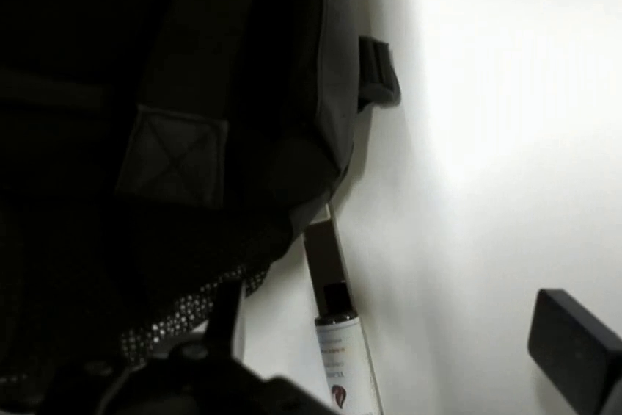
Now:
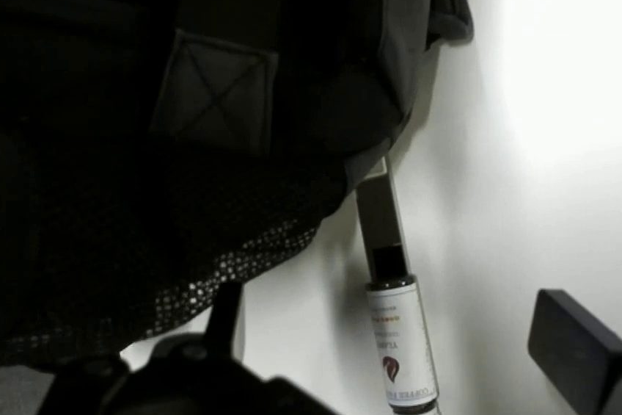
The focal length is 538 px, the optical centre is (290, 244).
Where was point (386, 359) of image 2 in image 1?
[334, 387]
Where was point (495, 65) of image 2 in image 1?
[420, 124]
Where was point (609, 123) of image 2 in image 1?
[517, 173]
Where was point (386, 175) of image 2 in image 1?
[330, 220]
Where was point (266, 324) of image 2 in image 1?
hidden
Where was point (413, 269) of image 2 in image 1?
[356, 304]
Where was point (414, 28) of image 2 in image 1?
[346, 97]
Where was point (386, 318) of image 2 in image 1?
[333, 350]
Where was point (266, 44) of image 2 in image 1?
[218, 114]
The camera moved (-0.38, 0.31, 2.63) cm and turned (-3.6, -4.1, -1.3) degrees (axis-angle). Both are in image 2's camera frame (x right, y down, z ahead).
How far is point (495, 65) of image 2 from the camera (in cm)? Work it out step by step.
Match in image 1: (420, 124)
Lens distortion: small
With the camera's turn undone = (420, 124) rotated by (3.6, 4.1, 1.3) degrees = (467, 89)
Disparity in x = 467 − 495 = -28 px
Pixels from centre = 467 − 290 = 177 px
Depth = (focal length × move right − pixels from centre × move ahead) ÷ disparity = (538 × (-0.38) − 177 × 2.63) ÷ (-28) = (-204.44 − 465.51) ÷ (-28) = -669.95 ÷ (-28) = 23.9 cm
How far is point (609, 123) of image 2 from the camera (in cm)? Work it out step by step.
Match in image 1: (517, 173)
Lens distortion: small
With the camera's turn undone = (517, 173) rotated by (3.6, 4.1, 1.3) degrees = (569, 141)
Disparity in x = 569 − 609 = -40 px
Pixels from centre = 569 − 290 = 279 px
Depth = (focal length × move right − pixels from centre × move ahead) ÷ disparity = (538 × (-0.38) − 279 × 2.63) ÷ (-40) = (-204.44 − 733.77) ÷ (-40) = -938.21 ÷ (-40) = 23.5 cm
